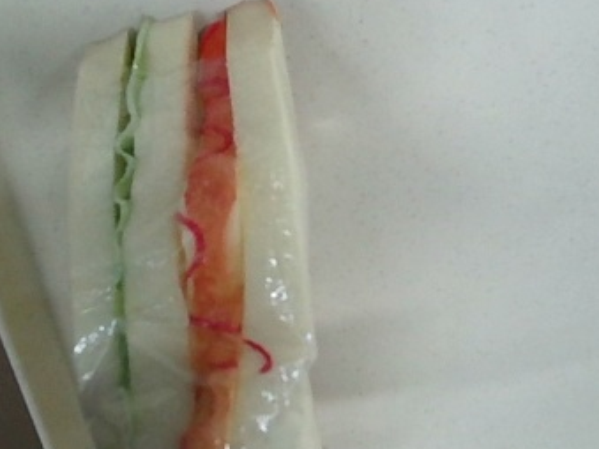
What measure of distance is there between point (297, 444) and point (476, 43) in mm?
112

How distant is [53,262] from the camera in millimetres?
195

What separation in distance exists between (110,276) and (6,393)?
0.114m

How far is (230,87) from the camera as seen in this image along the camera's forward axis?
13.8 cm

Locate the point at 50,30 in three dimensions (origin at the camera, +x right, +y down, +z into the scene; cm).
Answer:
(-6.3, -4.9, 16.9)

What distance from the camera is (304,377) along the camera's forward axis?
12.5cm

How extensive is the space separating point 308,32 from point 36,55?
70 mm

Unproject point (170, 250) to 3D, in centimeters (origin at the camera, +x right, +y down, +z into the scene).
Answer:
(-2.3, 0.5, 12.4)

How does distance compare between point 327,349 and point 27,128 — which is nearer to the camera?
point 27,128

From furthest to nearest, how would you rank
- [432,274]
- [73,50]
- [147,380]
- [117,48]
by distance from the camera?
[432,274] → [73,50] → [117,48] → [147,380]

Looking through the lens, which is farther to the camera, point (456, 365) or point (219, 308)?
point (456, 365)

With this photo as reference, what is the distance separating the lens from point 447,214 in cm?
19.5

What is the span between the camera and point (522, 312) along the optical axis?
20.9cm

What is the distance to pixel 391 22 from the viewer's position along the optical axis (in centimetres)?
17.3

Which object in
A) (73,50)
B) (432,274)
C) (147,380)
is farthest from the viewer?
(432,274)

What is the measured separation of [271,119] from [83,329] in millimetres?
53

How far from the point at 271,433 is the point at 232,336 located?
0.058 ft

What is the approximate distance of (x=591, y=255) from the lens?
0.203 metres

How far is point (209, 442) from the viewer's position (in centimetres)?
11.5

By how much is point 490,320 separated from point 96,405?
128 mm

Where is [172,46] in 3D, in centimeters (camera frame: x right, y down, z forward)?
(-2.7, -3.8, 14.6)

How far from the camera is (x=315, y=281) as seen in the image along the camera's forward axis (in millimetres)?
201

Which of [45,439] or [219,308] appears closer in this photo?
[219,308]
